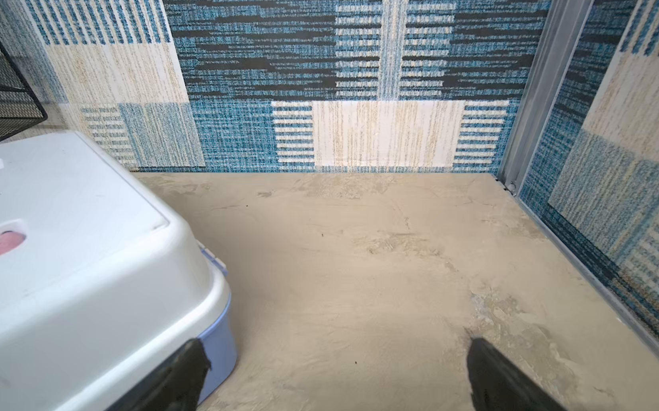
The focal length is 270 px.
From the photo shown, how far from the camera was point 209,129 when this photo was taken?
0.489 meters

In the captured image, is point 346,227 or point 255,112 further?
point 255,112

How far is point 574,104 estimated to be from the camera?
35.8cm

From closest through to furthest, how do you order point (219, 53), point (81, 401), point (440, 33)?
1. point (81, 401)
2. point (440, 33)
3. point (219, 53)

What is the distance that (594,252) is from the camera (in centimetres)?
32.7

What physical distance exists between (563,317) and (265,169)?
1.530 ft

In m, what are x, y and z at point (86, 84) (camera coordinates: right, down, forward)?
(-0.409, -0.191, 0.464)

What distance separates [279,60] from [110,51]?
27.1 cm

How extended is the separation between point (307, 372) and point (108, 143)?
547 millimetres

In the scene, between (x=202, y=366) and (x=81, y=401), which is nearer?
(x=202, y=366)

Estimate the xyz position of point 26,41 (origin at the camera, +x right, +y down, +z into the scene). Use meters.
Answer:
(-0.479, -0.244, 0.437)

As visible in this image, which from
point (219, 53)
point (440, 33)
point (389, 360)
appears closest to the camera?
point (389, 360)

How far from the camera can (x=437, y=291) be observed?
0.262m

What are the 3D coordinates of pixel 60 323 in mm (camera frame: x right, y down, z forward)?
(-121, 50, 125)

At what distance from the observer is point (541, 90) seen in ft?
1.307

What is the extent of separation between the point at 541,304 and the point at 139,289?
12.53 inches

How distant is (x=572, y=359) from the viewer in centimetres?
20.7

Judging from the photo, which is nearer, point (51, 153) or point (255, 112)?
point (51, 153)

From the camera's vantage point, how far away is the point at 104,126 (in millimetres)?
497

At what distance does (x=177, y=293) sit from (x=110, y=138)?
0.498m

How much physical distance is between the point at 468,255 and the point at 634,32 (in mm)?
286

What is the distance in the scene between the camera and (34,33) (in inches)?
16.95

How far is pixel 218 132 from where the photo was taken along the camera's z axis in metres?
0.491
